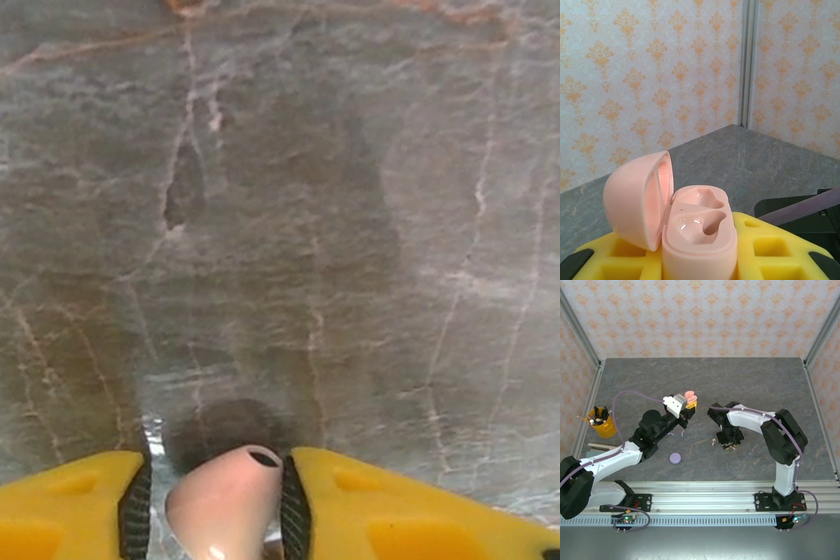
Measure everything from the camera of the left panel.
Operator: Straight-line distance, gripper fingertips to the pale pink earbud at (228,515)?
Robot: 0.008 meters
